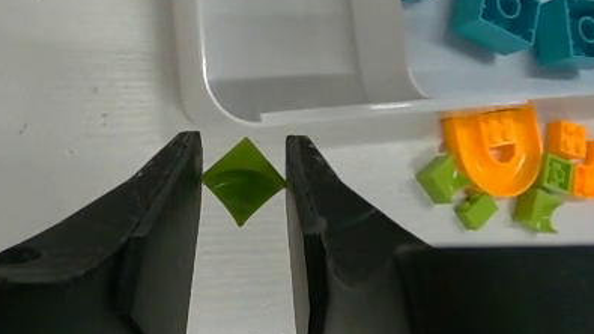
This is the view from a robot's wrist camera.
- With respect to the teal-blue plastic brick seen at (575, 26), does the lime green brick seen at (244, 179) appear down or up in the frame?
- down
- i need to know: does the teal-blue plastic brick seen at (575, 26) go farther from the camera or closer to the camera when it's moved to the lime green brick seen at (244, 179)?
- closer
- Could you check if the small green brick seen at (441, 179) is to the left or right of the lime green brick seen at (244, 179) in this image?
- right
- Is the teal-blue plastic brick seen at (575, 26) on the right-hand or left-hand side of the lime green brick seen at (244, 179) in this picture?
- right
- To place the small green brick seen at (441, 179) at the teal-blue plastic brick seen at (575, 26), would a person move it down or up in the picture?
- up
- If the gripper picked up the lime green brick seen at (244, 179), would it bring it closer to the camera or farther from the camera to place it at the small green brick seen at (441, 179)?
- farther
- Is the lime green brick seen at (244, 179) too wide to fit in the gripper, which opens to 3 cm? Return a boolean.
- false
